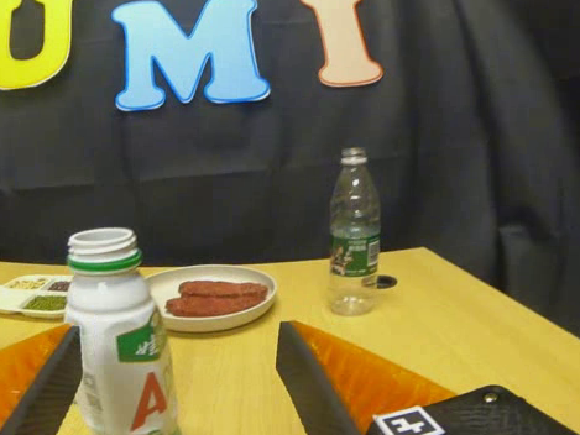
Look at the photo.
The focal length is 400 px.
Between the white juice bottle near (x=124, y=367) and the wooden table near (x=495, y=342), what's closest to the camera? -> Looks like the white juice bottle.
Need to know if the surface at (x=356, y=163) is further from the camera than the surface at (x=294, y=179). -> No.
How much depth separates the surface at (x=160, y=426) from the surface at (x=508, y=168)? -> The surface at (x=508, y=168) is 66.6 centimeters farther back.
Camera-to-surface at (x=98, y=424) range? -> Close to 18.6 centimeters.
